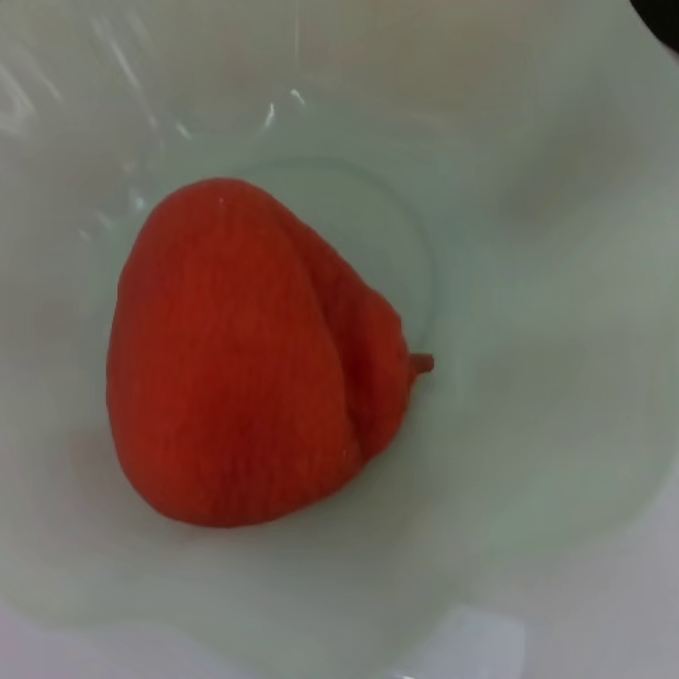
Question: Where in the image do you see the orange, and how far from the camera (in inches)?
Answer: column 241, row 427, 7.7 inches

Question: At which pixel can you see a plate, and how far away, in inches?
Answer: column 536, row 277, 9.3 inches

